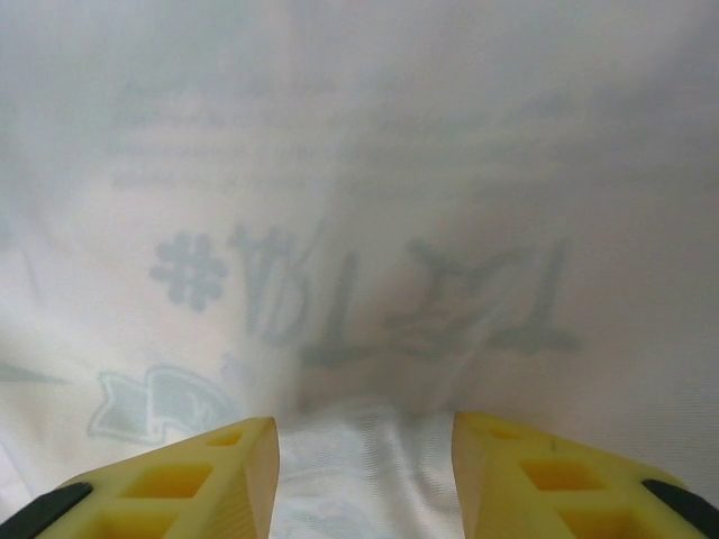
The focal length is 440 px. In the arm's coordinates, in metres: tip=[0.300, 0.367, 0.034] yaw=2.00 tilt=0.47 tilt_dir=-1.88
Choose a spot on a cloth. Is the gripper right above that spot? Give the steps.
Cloth: pixel (288, 210)
Going straight down, the gripper lands at: (385, 409)
Error right in the picture: about -0.023 m
Error up in the picture: about 0.048 m
Picture right, in the arm's axes = (cos(yaw), sin(yaw)) = (cos(2.00), sin(2.00)) = (-0.416, 0.909)
Picture up, in the arm's axes = (-sin(yaw), cos(yaw)) = (-0.909, -0.416)
Move = error right * picture right + error up * picture up = -0.023 * (-0.416, 0.909) + 0.048 * (-0.909, -0.416) = (-0.034, -0.041) m
New position = tip + move = (0.300, 0.367) + (-0.034, -0.041) = (0.266, 0.326) m
Length of the move = sqrt((-0.034)^2 + (-0.041)^2) = 0.053 m
Lined up (within 0.02 m)? 0.053 >= 0.02, so no
